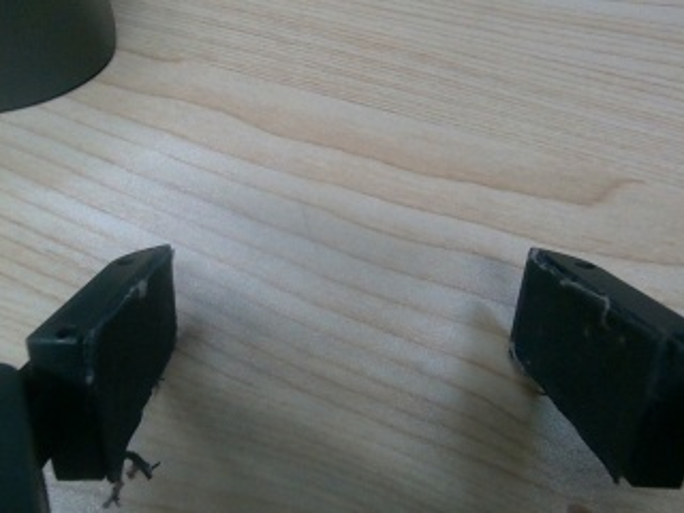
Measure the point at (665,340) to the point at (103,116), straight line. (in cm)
Close to 18.4 cm.

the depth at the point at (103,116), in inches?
About 6.8 in from the camera.

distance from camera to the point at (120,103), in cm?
About 17.5 cm from the camera.

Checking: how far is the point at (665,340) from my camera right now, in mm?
Around 73 mm.

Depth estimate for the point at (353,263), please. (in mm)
The point at (353,263) sits about 153 mm away.

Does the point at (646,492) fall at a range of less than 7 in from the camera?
yes

